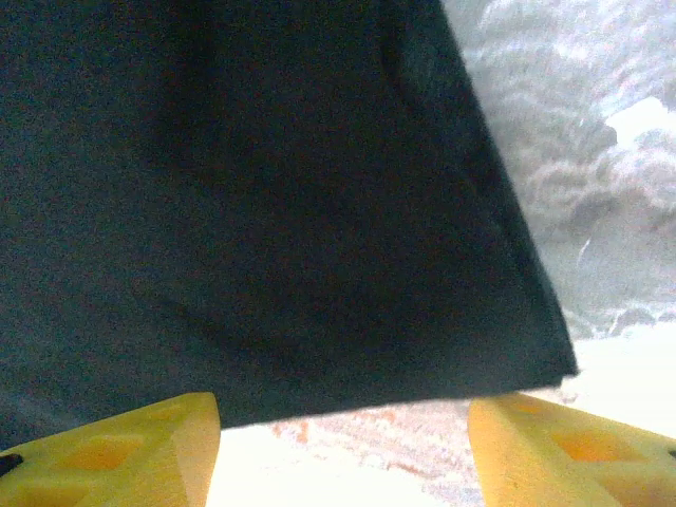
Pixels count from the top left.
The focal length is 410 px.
> Can you tell how far the point at [193, 388] is from the camera (inches)? Format: JSON
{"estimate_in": 5.4}
> Distance of the point at [374, 490] from the lens (inches)? Format: JSON
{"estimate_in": 6.3}
> The point at [120, 412] closer than 4 in to the lens? Format: JSON
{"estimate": false}
> what is distance of the point at [266, 212] to the camera
(Unit: inches) Format: JSON
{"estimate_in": 3.6}
> Checking: how far is the point at [318, 458] from my camera right now (inches)? Format: JSON
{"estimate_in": 6.1}
> At what distance from the camera does the point at [43, 188] appear (inches)? Format: JSON
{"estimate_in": 4.0}
> I'd like the distance from the camera to the point at [151, 18]. (Unit: inches) Format: JSON
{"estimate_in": 2.9}
